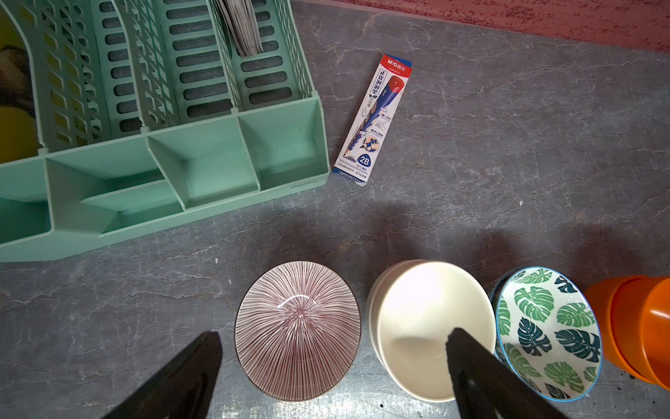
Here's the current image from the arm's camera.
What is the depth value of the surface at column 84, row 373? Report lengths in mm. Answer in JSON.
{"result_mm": 248}

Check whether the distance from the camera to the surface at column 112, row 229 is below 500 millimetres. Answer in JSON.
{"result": true}

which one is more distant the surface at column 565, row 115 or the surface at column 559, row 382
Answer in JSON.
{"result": "surface at column 565, row 115"}

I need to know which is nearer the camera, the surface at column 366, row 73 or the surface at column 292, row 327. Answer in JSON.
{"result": "surface at column 292, row 327"}

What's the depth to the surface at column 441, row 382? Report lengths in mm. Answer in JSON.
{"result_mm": 223}

